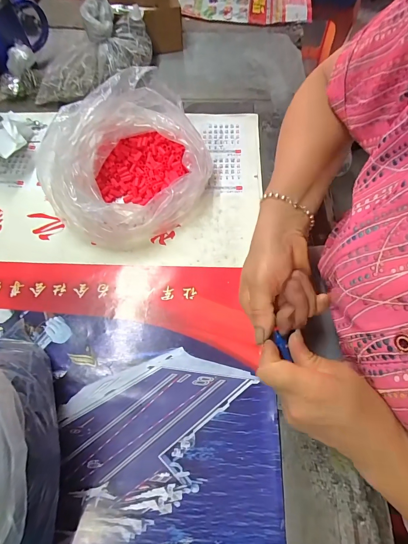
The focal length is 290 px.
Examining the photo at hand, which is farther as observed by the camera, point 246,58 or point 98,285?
point 246,58

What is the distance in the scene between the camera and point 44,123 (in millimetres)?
485

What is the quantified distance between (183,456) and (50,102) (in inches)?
22.28

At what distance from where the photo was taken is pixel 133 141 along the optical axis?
43.2 cm

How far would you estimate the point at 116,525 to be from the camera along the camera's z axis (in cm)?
27.4

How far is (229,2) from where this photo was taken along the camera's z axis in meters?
0.634

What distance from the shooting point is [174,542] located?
0.884 feet

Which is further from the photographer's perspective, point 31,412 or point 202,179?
point 202,179

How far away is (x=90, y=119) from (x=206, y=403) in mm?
369

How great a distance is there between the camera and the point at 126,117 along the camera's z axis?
1.404 feet

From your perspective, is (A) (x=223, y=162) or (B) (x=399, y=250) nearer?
(B) (x=399, y=250)

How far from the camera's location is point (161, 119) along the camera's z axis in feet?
1.373

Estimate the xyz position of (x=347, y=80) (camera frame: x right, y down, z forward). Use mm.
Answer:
(138, -185, 281)

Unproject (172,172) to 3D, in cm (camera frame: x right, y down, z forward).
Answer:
(-4.6, -14.4, 42.3)

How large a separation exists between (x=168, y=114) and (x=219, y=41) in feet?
0.977

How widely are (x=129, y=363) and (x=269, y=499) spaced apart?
19.5 cm

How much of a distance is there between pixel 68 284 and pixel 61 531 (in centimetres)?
25.0

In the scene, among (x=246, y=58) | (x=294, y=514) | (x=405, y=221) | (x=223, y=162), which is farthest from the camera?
(x=246, y=58)

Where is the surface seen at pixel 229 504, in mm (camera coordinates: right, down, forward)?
(25, 224, 281)

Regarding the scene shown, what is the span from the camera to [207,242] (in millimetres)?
397

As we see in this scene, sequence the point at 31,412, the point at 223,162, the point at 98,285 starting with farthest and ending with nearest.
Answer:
the point at 223,162 → the point at 98,285 → the point at 31,412

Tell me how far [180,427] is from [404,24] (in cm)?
39.7

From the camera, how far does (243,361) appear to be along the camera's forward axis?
33.3 centimetres
